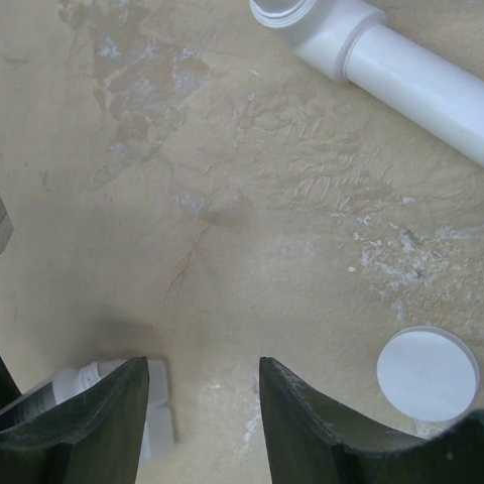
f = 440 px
find the forward offset of the round white cap from the fingertips along the approach axis
A) 20 millimeters B) 38 millimeters

A)

left or right of the jaws: the round white cap
A) left B) right

B)

